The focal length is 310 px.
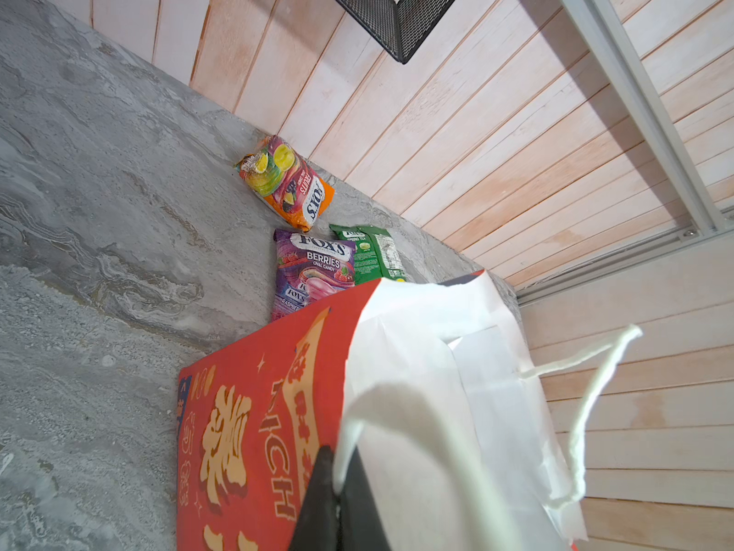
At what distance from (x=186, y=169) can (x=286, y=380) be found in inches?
14.49

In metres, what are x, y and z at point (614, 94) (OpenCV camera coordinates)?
(0.354, -0.245, 0.495)

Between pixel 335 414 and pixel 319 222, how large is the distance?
17.17 inches

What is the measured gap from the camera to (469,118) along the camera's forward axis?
512mm

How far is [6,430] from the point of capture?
0.207m

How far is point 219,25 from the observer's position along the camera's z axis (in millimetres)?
386

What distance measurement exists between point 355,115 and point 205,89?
22.8 cm

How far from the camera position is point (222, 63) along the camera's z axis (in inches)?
16.51

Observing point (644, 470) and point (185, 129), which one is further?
point (644, 470)

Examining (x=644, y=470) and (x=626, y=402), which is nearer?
(x=644, y=470)

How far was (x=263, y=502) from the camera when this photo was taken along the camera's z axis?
12.4cm

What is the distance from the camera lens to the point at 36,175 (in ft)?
0.911

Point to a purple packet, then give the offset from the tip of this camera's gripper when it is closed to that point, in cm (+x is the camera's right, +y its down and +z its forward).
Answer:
(314, 267), offset (-6.4, -6.2, 32.8)

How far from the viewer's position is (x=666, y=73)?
47.5 cm

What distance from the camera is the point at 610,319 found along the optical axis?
2.547 ft

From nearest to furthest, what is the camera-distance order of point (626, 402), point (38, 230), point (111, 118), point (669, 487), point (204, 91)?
point (38, 230) → point (111, 118) → point (204, 91) → point (669, 487) → point (626, 402)

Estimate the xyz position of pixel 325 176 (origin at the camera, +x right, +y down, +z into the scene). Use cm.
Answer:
(-8.0, -16.6, 55.9)

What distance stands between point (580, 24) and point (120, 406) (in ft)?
1.952
